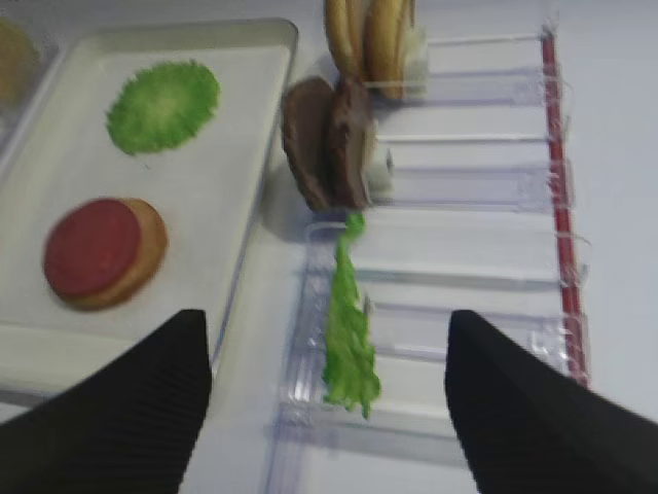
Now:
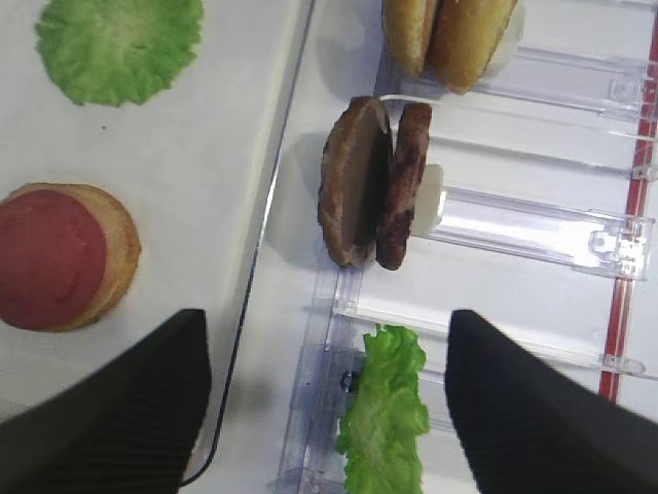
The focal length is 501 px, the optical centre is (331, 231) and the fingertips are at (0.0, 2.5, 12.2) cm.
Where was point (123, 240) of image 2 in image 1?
[154, 229]
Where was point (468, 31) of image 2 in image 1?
[379, 28]
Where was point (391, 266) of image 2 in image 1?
[341, 179]
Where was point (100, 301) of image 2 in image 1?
[132, 272]
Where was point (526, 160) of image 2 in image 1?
[460, 144]
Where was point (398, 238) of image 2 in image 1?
[337, 141]
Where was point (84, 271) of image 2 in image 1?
[122, 249]
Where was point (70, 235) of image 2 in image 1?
[115, 226]
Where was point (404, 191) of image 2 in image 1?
[338, 111]
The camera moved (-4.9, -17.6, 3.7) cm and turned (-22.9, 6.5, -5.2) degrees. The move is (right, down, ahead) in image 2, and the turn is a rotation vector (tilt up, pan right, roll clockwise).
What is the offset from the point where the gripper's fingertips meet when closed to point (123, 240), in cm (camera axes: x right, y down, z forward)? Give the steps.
In image 1: (154, 229)
Lens distortion: small
Corrected for the turn = (154, 229) rotated by (22.9, -6.5, 5.2) degrees = (76, -11)
Shift in y = -11 - 240 = -251 px
Pixels from centre = -11 - 231 = -242 px
Depth = (focal length * move down - pixels from centre * move ahead) / shift = (501 * (-17.6) - (-242) * 3.7) / (-251) = (-8817.6 - (-895.4)) / (-251) = -7922.2 / (-251) = 31.6 cm
Right of the camera = (x - centre x) * depth / focal length = (123 - 331) * 31.6 / 501 = -13.1 cm
Down from the camera = (y - centre y) * depth / focal length = (240 - 231) * 31.6 / 501 = 0.6 cm
Offset = (right, down, depth) - fingertips = (-13.1, 0.6, 31.6) - (0.0, 2.5, 12.2) = (-13.1, -1.9, 19.4) cm
Between the fingers? no
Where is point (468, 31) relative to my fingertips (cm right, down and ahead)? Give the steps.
In image 1: (379, 28)
Lens distortion: small
Corrected for the turn = (379, 28) rotated by (22.9, -6.5, 5.2) degrees = (362, -261)
Shift in y = -261 - 31 = -292 px
Pixels from centre = -261 - 231 = -492 px
Depth = (focal length * move down - pixels from centre * move ahead) / shift = (501 * (-17.6) - (-492) * 3.7) / (-292) = (-8817.6 - (-1820.4)) / (-292) = -6997.2 / (-292) = 24.0 cm
Right of the camera = (x - centre x) * depth / focal length = (468 - 331) * 24.0 / 501 = 6.6 cm
Down from the camera = (y - centre y) * depth / focal length = (31 - 231) * 24.0 / 501 = -9.6 cm
Offset = (right, down, depth) - fingertips = (6.6, -9.6, 24.0) - (0.0, 2.5, 12.2) = (6.6, -12.1, 11.8) cm
Between the fingers? no
